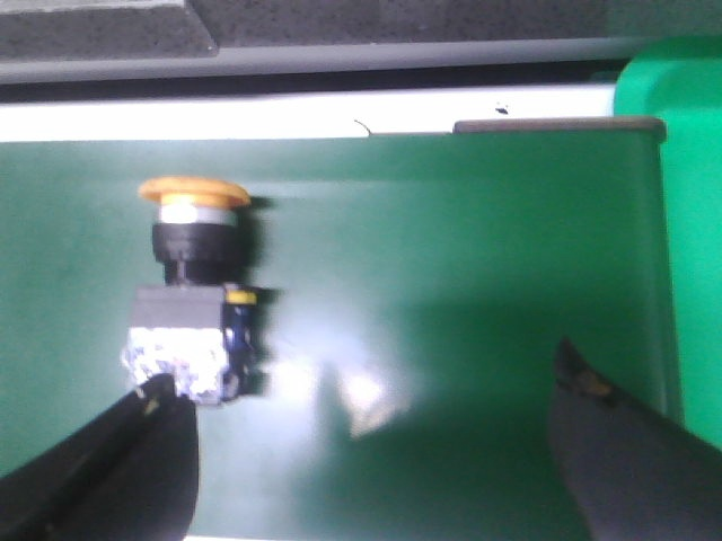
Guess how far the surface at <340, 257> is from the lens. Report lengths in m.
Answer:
0.210 m
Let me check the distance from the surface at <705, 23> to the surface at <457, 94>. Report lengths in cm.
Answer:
10.8 cm
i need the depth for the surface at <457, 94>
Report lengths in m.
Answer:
0.284 m
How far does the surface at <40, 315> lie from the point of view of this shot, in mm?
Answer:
217 mm
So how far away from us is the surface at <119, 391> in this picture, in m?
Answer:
0.209 m
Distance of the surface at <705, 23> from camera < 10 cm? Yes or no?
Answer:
no
